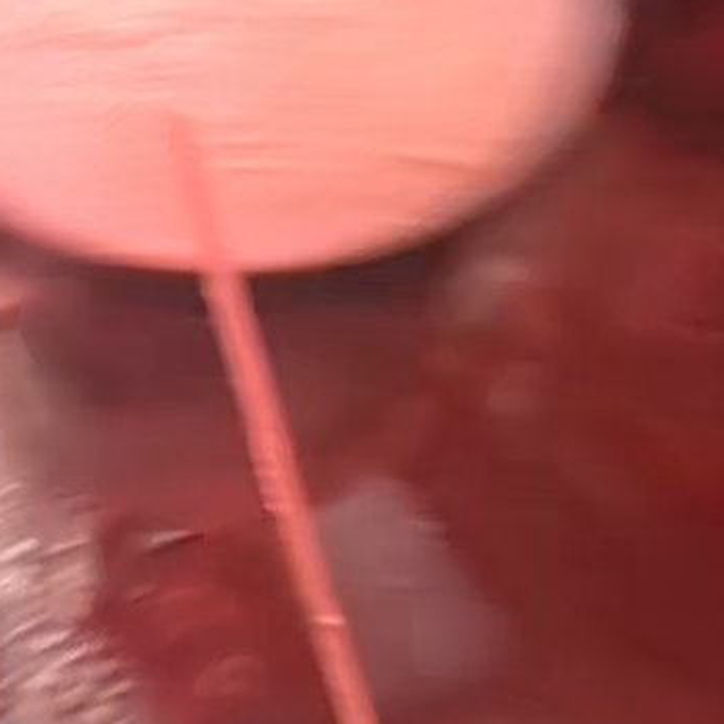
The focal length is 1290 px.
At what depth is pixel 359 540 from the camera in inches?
53.31

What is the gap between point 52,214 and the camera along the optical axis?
607 millimetres

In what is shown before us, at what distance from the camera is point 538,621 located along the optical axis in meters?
1.436

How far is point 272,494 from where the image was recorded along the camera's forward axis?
0.476 meters

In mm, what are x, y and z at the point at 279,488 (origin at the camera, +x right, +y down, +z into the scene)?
(-31, 45, 476)

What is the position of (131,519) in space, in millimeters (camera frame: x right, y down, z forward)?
(-184, 125, 1031)

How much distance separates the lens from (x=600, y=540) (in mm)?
1429

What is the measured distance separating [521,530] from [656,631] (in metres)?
0.165

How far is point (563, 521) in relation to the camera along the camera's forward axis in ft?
4.740

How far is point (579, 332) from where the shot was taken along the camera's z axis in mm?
1410

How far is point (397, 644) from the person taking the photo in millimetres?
1417

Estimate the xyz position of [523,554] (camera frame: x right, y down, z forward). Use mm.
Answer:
(170, 205, 1472)

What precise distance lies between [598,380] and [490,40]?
81.4 centimetres

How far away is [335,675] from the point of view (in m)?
0.467

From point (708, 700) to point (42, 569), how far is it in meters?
0.676

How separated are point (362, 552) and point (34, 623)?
0.341 meters

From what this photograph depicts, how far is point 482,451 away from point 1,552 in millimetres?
536
